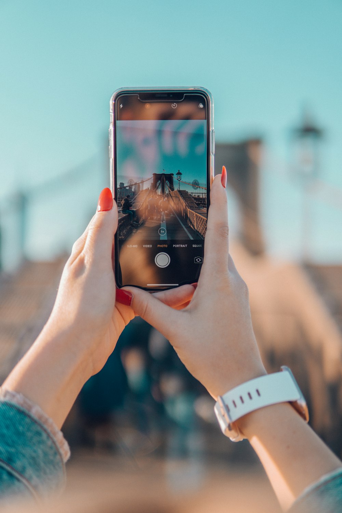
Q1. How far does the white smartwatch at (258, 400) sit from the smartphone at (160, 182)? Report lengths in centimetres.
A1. 20.0 cm

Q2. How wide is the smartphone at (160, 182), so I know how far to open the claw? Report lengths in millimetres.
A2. 79 mm

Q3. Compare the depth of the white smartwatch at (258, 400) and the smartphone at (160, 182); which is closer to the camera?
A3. The white smartwatch

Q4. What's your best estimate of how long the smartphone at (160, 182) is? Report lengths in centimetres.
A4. 16.0 cm

